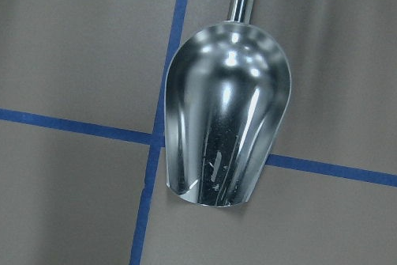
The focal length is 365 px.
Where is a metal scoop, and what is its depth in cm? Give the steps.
Pixel: (226, 111)
Edge pixels: (185, 201), (251, 25)
Apparent size = √((251 − 185)² + (201 − 25)²) = 188 px
Actual size ≈ 14.7 cm
Depth = focal length × actual size / apparent size = 365 × 14.7 / 188 = 28.5 cm
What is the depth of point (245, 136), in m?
0.294
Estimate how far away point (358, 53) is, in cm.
31.6
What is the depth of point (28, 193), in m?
0.337
